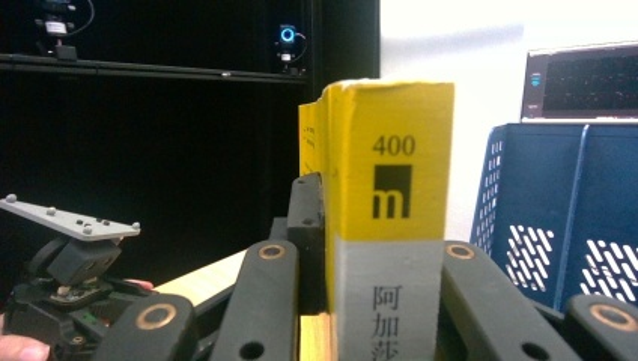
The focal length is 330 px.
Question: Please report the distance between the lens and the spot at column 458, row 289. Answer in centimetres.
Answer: 6.4 cm

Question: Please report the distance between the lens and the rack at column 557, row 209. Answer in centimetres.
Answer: 40.2 cm

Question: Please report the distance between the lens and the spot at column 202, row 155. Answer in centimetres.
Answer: 140.7 cm

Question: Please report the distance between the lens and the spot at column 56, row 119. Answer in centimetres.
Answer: 102.2 cm

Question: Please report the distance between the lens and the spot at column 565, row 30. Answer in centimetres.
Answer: 154.8 cm

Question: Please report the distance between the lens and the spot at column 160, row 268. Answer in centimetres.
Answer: 134.5 cm

